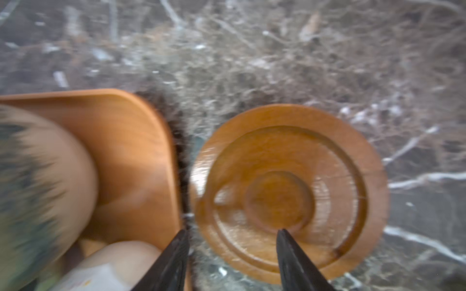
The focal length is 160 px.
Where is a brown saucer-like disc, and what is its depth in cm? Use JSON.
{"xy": [290, 191], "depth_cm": 9.6}
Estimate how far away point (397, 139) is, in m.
0.084
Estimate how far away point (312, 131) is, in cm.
8.3
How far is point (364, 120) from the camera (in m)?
0.086
